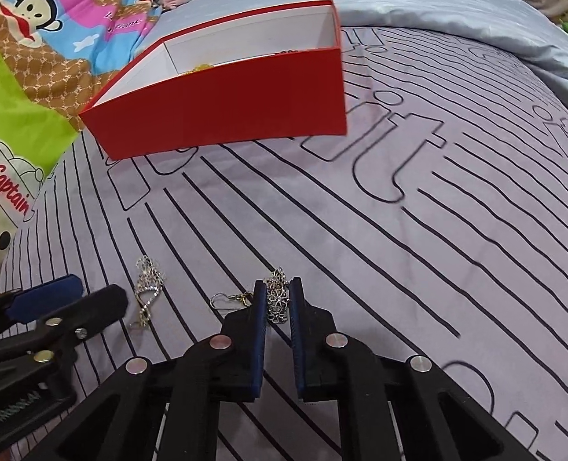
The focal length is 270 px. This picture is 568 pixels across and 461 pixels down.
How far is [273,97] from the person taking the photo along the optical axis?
159 millimetres

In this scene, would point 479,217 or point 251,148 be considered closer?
point 479,217

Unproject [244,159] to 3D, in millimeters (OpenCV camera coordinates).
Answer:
(-28, -50, 187)

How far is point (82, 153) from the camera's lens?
0.854 feet

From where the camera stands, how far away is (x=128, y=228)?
17.7 centimetres

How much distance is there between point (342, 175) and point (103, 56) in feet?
1.81

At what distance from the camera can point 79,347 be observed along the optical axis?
13.2 cm

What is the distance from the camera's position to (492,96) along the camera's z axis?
0.589ft

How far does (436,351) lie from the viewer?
10.1cm

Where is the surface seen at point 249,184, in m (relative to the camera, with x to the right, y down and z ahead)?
(-0.022, -0.029, 0.174)

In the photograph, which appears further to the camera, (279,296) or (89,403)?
(279,296)

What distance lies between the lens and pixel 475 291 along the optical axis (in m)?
0.11

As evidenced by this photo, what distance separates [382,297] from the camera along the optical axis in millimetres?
121

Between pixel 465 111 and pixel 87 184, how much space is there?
35.5 centimetres

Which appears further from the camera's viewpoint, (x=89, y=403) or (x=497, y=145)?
(x=497, y=145)

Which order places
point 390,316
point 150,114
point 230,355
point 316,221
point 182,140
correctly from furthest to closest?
1. point 182,140
2. point 150,114
3. point 316,221
4. point 390,316
5. point 230,355

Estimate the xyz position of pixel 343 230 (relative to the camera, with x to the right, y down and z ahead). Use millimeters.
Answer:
(32, 0, 143)

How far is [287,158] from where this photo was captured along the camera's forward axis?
0.18 meters

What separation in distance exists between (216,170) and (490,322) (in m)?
0.19

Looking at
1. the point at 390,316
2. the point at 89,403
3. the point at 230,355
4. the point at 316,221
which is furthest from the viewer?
the point at 316,221

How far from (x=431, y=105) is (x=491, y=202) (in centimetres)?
10.2

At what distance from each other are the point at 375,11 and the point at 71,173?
45.4 cm

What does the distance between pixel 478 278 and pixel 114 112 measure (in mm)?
273
